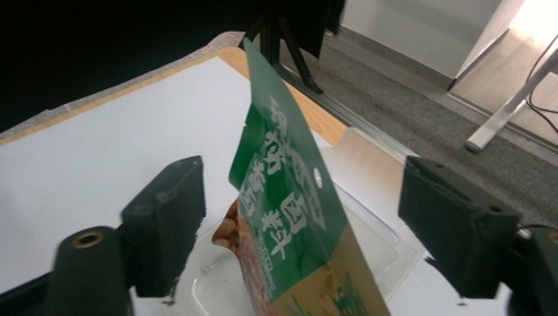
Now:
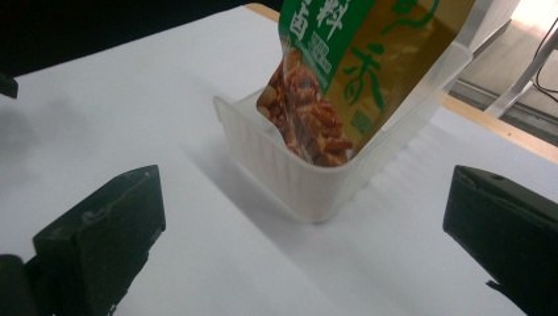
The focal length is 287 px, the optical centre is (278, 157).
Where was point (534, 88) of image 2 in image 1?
[527, 107]
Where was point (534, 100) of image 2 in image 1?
[526, 120]
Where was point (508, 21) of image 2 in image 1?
[506, 30]
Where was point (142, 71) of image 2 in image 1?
[97, 156]
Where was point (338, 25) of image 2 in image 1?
[281, 252]
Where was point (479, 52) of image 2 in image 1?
[475, 64]
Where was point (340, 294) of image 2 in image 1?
out of view
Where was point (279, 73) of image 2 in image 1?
[236, 208]
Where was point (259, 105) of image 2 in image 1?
[216, 239]
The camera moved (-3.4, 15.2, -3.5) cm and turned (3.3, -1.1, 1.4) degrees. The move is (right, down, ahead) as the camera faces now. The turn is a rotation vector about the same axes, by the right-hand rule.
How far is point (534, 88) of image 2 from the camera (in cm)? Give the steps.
Same point in image 1: (527, 107)
Lens distortion: small
Corrected for the turn = (527, 107) rotated by (-3.3, 1.1, -1.4) degrees = (533, 117)
Parallax in y = 117 - 88 = 29 px
Pixels from centre = 117 - 157 = -40 px
Depth = (focal length * move down - pixels from centre * move ahead) / parallax = (287 * 15.2 - (-40) * (-3.5)) / 29 = (4362.4 - 140) / 29 = 4222.4 / 29 = 145.6 cm
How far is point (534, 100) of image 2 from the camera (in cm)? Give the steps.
Same point in image 1: (526, 120)
Lens distortion: small
Corrected for the turn = (526, 120) rotated by (-3.3, 1.1, -1.4) degrees = (533, 130)
Parallax in y = 130 - 100 = 30 px
Pixels from centre = 130 - 157 = -27 px
Depth = (focal length * move down - pixels from centre * move ahead) / parallax = (287 * 15.2 - (-27) * (-3.5)) / 30 = (4362.4 - 94.5) / 30 = 4267.9 / 30 = 142.3 cm
